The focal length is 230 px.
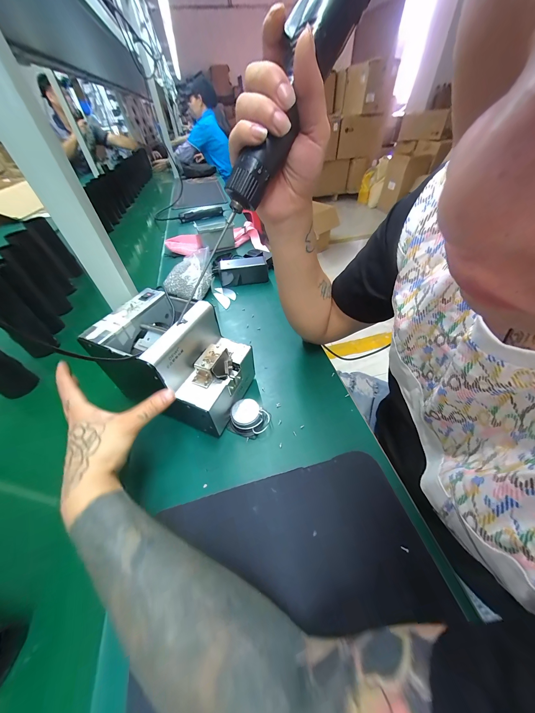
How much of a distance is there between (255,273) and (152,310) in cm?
35.6

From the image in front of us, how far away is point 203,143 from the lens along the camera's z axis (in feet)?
6.538

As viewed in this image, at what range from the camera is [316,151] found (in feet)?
0.683

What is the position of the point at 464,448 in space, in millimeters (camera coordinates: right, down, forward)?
(186, 87, 220)

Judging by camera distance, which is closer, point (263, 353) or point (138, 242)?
point (263, 353)

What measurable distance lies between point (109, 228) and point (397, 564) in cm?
136.6

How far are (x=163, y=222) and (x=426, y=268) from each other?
1.112 metres

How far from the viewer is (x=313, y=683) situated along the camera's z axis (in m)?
0.136

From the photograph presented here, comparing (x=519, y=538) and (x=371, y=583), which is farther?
(x=371, y=583)

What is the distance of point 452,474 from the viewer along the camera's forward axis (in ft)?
0.672

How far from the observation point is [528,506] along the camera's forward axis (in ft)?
0.456

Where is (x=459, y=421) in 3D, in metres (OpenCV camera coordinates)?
(0.184, 0.062, 0.224)

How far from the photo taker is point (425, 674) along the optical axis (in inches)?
4.29

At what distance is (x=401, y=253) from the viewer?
25.9cm

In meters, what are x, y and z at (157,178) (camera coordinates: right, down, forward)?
(-0.887, -1.441, 1.881)

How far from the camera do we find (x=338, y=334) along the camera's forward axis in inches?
16.09

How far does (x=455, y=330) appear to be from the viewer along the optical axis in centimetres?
22.3

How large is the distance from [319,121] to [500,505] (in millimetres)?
313

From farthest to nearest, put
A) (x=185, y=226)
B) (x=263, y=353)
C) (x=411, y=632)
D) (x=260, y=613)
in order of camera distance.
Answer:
(x=185, y=226) → (x=263, y=353) → (x=260, y=613) → (x=411, y=632)

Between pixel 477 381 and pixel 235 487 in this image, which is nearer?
pixel 477 381

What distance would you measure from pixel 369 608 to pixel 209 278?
2.079 feet

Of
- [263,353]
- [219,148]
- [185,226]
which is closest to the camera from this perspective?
[263,353]

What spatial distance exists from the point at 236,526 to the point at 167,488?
10.4 centimetres
